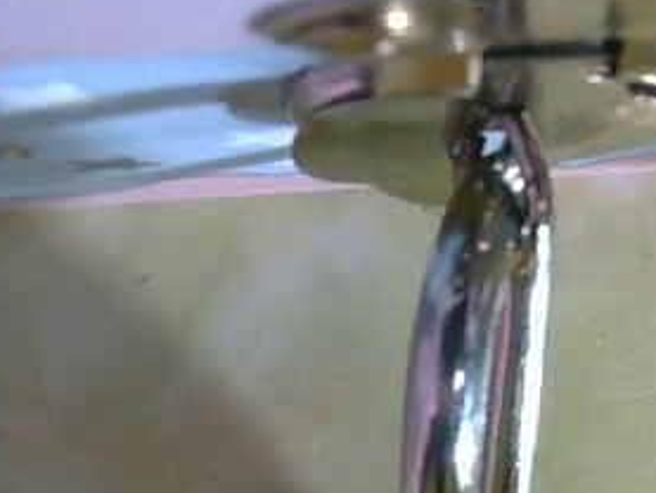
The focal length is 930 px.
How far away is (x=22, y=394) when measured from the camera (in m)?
0.10

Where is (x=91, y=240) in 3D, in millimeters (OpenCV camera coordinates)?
(-23, 0, 99)

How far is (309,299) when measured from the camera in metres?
0.10

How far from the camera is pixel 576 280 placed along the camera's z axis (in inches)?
3.78

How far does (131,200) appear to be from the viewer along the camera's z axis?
0.324ft

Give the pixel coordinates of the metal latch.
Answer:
(524, 43)

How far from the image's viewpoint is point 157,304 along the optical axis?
98mm

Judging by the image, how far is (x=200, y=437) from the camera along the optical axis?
97mm

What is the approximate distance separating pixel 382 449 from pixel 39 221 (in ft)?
0.14

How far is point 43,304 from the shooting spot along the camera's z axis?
0.323ft

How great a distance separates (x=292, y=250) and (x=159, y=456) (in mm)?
25

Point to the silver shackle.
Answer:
[470,423]

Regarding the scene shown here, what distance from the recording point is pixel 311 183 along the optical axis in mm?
97

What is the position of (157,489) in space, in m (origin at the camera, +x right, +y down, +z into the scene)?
(-0.017, 0.025, 0.097)

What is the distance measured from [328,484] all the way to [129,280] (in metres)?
0.03
